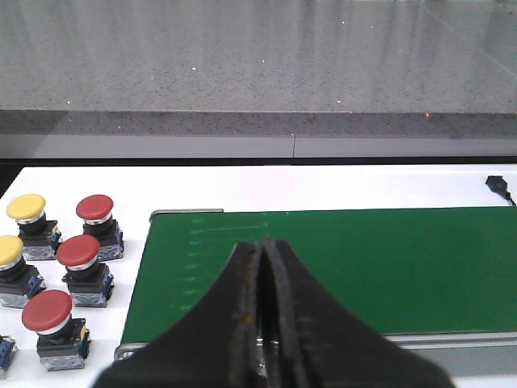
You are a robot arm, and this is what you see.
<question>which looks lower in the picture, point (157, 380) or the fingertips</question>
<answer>point (157, 380)</answer>
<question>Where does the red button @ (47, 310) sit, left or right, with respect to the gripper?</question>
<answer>left</answer>
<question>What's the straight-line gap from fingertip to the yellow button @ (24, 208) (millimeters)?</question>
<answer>399</answer>
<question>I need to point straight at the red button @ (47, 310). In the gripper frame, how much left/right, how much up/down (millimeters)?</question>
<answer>left: 171, then down: 146</answer>
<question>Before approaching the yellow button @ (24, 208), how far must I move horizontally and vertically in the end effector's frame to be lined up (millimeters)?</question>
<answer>left: 245, then down: 109</answer>
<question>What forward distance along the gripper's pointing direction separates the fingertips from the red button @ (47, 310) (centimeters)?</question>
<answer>17.5</answer>
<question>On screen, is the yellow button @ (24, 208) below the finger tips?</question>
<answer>no</answer>
